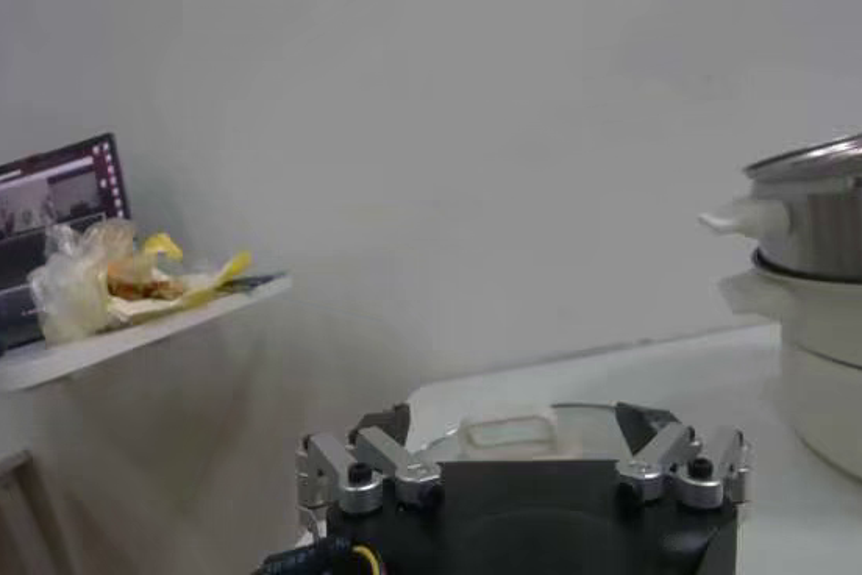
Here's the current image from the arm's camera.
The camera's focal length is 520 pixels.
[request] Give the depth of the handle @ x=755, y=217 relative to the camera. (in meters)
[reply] 0.350
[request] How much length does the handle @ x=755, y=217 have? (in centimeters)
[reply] 5.4
